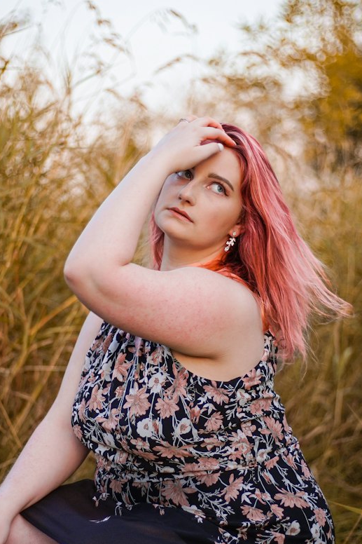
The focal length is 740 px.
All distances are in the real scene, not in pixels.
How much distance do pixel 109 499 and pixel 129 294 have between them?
530mm

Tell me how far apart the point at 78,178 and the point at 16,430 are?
1143 mm

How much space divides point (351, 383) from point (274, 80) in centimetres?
243

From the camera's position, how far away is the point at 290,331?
5.66 ft

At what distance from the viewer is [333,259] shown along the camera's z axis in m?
3.67

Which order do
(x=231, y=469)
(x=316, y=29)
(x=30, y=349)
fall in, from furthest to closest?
1. (x=316, y=29)
2. (x=30, y=349)
3. (x=231, y=469)

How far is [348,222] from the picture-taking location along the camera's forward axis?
12.6 ft

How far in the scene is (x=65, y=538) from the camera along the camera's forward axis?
1.49 metres

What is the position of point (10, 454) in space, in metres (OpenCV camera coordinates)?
(-0.54, 0.58, 2.34)

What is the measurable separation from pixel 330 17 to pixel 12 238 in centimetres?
403

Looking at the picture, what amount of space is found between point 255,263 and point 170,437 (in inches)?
18.3

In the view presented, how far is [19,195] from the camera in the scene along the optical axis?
8.04 feet

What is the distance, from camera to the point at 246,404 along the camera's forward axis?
5.19ft

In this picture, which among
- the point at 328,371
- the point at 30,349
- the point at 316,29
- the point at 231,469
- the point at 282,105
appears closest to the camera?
the point at 231,469

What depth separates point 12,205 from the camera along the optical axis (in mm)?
2435

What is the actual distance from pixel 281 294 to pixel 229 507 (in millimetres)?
507

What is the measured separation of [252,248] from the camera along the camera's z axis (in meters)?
1.73

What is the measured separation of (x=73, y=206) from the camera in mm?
3042

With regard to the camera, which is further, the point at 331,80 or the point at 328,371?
the point at 331,80

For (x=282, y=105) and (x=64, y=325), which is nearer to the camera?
(x=64, y=325)

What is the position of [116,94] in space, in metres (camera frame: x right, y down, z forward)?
(-0.25, -0.68, 2.92)

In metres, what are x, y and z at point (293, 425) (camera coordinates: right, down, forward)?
(0.48, 0.65, 3.12)

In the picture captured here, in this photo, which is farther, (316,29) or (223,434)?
(316,29)
